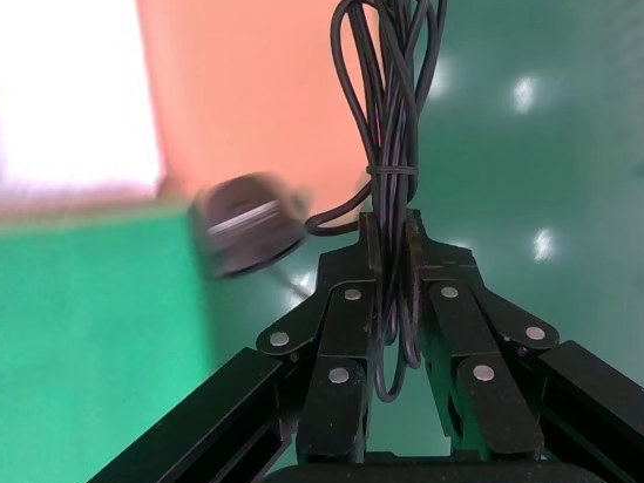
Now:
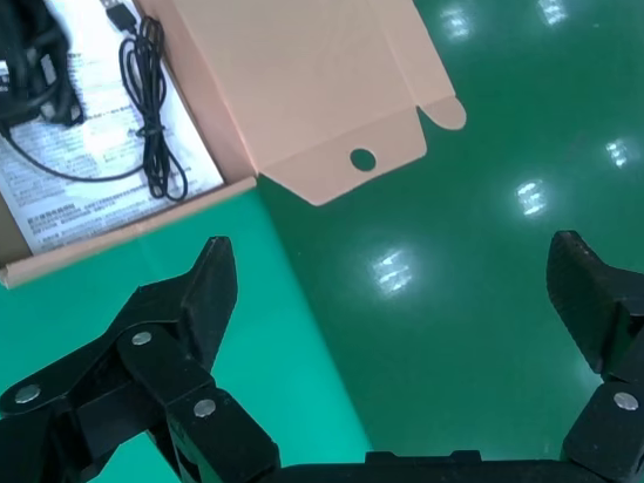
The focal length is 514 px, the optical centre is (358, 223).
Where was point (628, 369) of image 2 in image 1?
on the gripper
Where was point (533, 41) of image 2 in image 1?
[496, 123]
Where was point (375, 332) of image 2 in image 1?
hidden
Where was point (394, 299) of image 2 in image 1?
hidden
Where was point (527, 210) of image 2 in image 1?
hidden
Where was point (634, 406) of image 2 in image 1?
on the gripper
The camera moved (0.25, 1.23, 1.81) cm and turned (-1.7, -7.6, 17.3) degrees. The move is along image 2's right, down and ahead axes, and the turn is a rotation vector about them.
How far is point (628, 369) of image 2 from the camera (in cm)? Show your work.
In image 1: it moves with the camera, so can't triangulate
Depth by eye ≈ 9.1 cm
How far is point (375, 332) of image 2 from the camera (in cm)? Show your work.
In image 1: hidden, so can't triangulate
Depth by eye ≈ 48.8 cm
